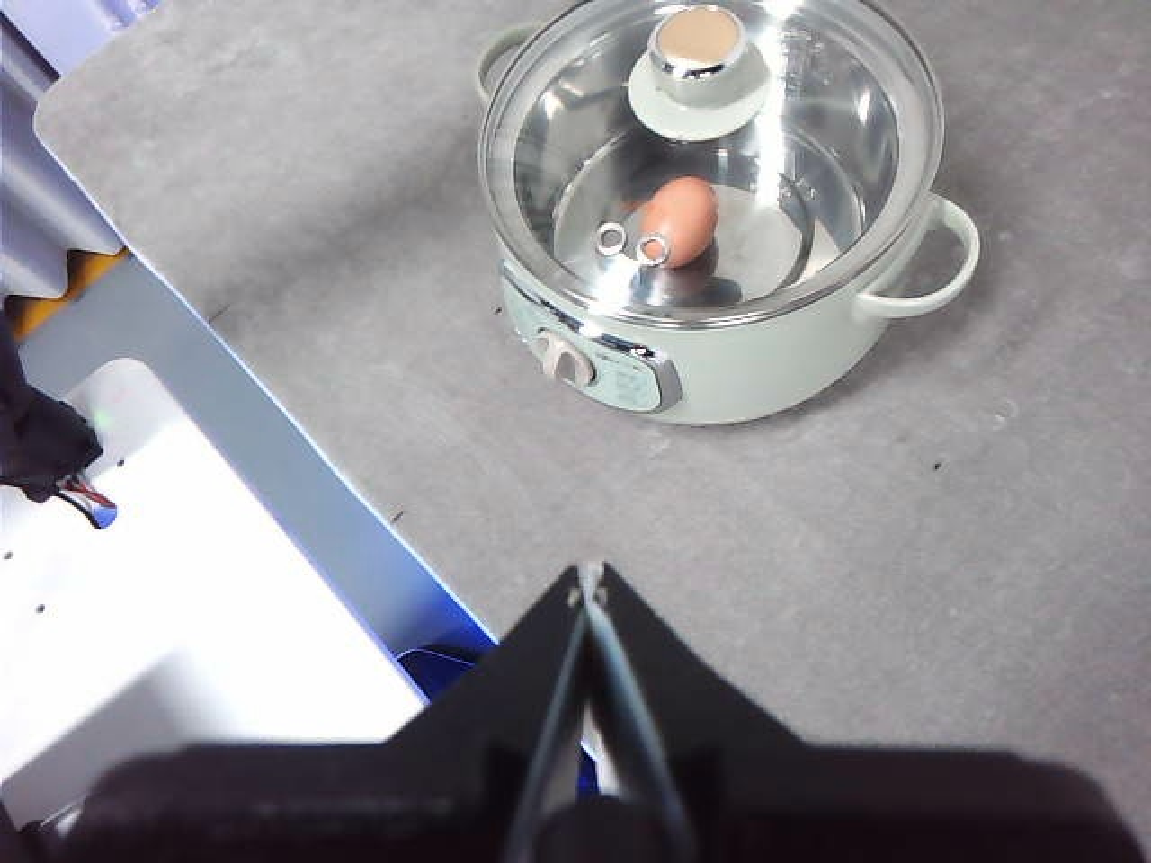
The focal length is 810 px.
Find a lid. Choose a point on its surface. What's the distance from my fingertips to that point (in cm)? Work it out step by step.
Where the fingertips would meet: at (589, 585), depth ~ 13.4 cm
Lid: at (696, 162), depth ~ 53.6 cm
Ahead = object depth - fingertip depth = 53.6 - 13.4 = 40.2 cm
Right of the fingertips ~ 7.1 cm
Down from the fingertips ~ -20.2 cm
Distance = sqrt(ahead**2 + right**2 + down**2) = sqrt(40.2**2 + 7.1**2 + (-20.2)**2) = 45.5 cm
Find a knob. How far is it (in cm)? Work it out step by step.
Location: (562, 360)
Opposite edges: (536, 337), (585, 385)
Span in pixels = sqrt((585 - 536)**2 + (385 - 337)**2) = 69 px
Physical span ~ 3.8 cm
Distance from the camera = focal length * physical span / span in pixels = 810 * 3.8 / 69 = 44.6 cm
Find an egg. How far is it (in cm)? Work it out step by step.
Location: (680, 211)
Opposite edges: (678, 178), (678, 266)
Span in pixels = 266 - 178 = 88 px
Physical span ~ 5.0 cm
Distance from the camera = focal length * physical span / span in pixels = 810 * 5.0 / 88 = 46.0 cm
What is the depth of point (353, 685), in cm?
47.4
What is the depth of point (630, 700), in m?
0.089
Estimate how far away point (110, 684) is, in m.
0.493
